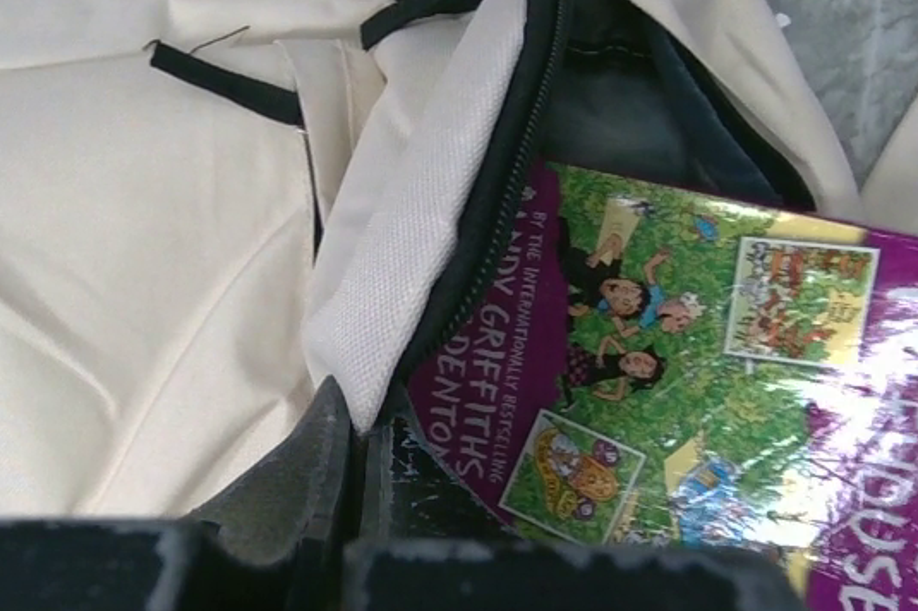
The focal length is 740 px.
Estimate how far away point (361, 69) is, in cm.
27.1
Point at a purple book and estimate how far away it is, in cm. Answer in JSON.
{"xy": [706, 369], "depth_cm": 23.7}
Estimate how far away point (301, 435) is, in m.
0.109
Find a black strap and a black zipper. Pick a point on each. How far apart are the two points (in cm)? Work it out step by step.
Black strap: pixel (270, 100), depth ≈ 26.2 cm
Black zipper: pixel (513, 146), depth ≈ 14.7 cm
Offset in the image plane ≈ 8.1 cm
Depth offset = 26.2 − 14.7 = 11.5 cm
Total distance = √(offset in the image plane² + depth offset²) = √(8.1² + 11.5²) = 14.1 cm
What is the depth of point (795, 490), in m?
0.231
